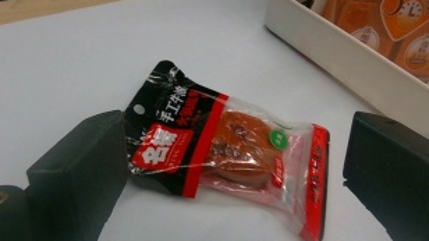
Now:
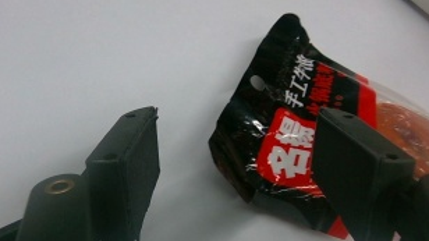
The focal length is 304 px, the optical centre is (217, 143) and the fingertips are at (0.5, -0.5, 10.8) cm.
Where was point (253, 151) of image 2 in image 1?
[132, 151]
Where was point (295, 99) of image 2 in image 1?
[169, 116]
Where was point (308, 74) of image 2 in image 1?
[182, 98]
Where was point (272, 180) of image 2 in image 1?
[143, 167]
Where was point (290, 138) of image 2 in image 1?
[160, 141]
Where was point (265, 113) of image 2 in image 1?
[143, 128]
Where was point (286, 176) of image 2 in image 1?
[152, 164]
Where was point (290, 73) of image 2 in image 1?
[166, 99]
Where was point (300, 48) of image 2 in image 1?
[177, 81]
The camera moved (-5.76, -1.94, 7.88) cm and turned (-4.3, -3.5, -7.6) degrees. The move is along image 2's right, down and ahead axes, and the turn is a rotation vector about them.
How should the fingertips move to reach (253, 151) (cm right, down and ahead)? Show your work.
Match in image 1: (132, 151)
Lens distortion: small
With the camera's turn undone = (132, 151) rotated by (4.3, 3.5, 7.6) degrees = (153, 118)
Shift in x = 153 - 253 = -100 px
Pixels from centre = 153 - 217 = -64 px
Depth = (focal length * move right - pixels from centre * move ahead) / shift = (304 * (-5.76) - (-64) * 7.88) / (-100) = (-1751.04 - (-504.32)) / (-100) = -1246.72 / (-100) = 12.5 cm
Right of the camera = (x - centre x) * depth / focal length = (253 - 217) * 12.5 / 304 = 1.5 cm
Down from the camera = (y - centre y) * depth / focal length = (151 - 143) * 12.5 / 304 = 0.3 cm
From the fingertips = (right, down, depth) - fingertips = (1.5, 0.3, 12.5) - (0.5, -0.5, 10.8) = (1.0, 0.8, 1.7) cm
Between the fingers? maybe
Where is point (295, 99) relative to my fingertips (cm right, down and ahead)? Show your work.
Match in image 1: (169, 116)
Lens distortion: small
With the camera's turn undone = (169, 116) rotated by (4.3, 3.5, 7.6) degrees = (193, 88)
Shift in x = 193 - 295 = -102 px
Pixels from centre = 193 - 217 = -24 px
Depth = (focal length * move right - pixels from centre * move ahead) / shift = (304 * (-5.76) - (-24) * 7.88) / (-102) = (-1751.04 - (-189.12)) / (-102) = -1561.92 / (-102) = 15.3 cm
Right of the camera = (x - centre x) * depth / focal length = (295 - 217) * 15.3 / 304 = 3.9 cm
Down from the camera = (y - centre y) * depth / focal length = (99 - 143) * 15.3 / 304 = -2.2 cm
From the fingertips = (right, down, depth) - fingertips = (3.9, -2.2, 15.3) - (0.5, -0.5, 10.8) = (3.4, -1.7, 4.5) cm
Between the fingers? no
